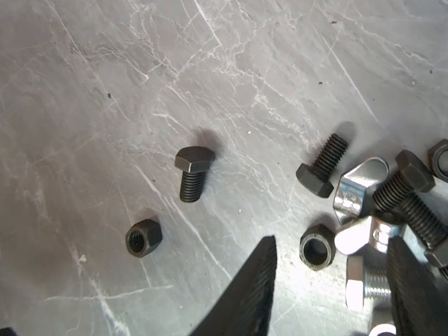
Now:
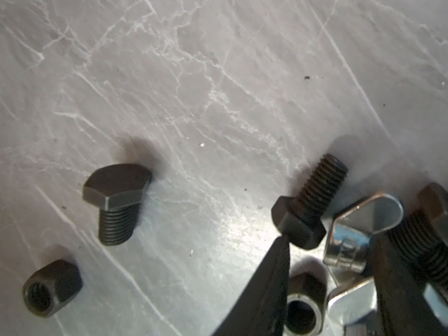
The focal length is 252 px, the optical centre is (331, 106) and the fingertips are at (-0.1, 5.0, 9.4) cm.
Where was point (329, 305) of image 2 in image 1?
[336, 239]
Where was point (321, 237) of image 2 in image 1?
[331, 190]
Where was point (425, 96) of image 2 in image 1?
[401, 92]
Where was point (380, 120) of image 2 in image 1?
[370, 109]
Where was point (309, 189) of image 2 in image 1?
[322, 157]
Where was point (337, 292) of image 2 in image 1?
[342, 229]
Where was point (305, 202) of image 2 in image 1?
[319, 165]
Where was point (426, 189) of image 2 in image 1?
[401, 154]
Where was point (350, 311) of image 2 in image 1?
[351, 244]
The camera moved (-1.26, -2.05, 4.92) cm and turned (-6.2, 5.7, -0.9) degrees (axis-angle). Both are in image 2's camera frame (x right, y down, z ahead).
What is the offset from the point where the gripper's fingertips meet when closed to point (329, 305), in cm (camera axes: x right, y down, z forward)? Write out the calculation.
Match in image 1: (336, 239)
Lens distortion: small
With the camera's turn undone = (336, 239) rotated by (6.2, -5.7, 0.9) degrees = (309, 206)
Parallax in y = 206 - 305 = -99 px
Pixels from centre = 206 - 106 = 100 px
Depth = (focal length × move down - pixels from centre × move ahead) / parallax = (252 × (-2.05) - 100 × 4.92) / (-99) = (-516.6 - 492) / (-99) = -1008.6 / (-99) = 10.2 cm
Right of the camera ≈ -0.1 cm
Down from the camera ≈ 7.6 cm
From the fingertips = (right, down, depth) - fingertips = (-0.1, 7.6, 10.2) - (-0.1, 5.0, 9.4) = (0.0, 2.6, 0.8) cm
Is that point where the fingertips would close? no
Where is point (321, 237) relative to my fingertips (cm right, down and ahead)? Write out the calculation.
Match in image 1: (331, 190)
Lens distortion: small
With the camera's turn undone = (331, 190) rotated by (6.2, -5.7, 0.9) degrees = (305, 161)
Parallax in y = 161 - 237 = -76 px
Pixels from centre = 161 - 106 = 55 px
Depth = (focal length × move down - pixels from centre × move ahead) / parallax = (252 × (-2.05) - 55 × 4.92) / (-76) = (-516.6 - 270.6) / (-76) = -787.2 / (-76) = 10.4 cm
Right of the camera ≈ -0.4 cm
Down from the camera ≈ 5.1 cm
From the fingertips = (right, down, depth) - fingertips = (-0.4, 5.1, 10.4) - (-0.1, 5.0, 9.4) = (-0.3, 0.1, 1.0) cm
Is that point where the fingertips would close? maybe
